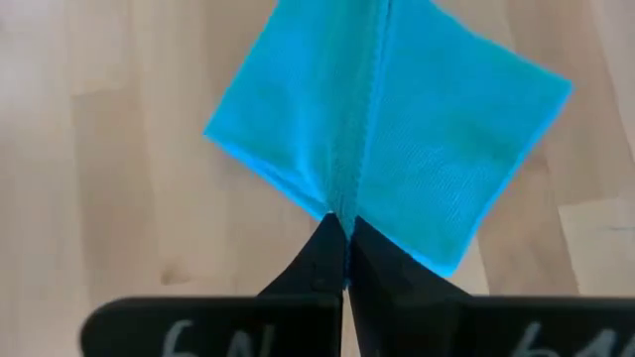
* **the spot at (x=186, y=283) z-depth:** 19.0 cm
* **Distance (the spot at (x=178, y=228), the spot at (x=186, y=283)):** 3.2 cm
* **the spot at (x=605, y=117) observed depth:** 18.2 cm
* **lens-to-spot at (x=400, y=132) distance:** 17.8 cm
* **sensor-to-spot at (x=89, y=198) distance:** 20.0 cm
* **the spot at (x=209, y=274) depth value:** 18.9 cm
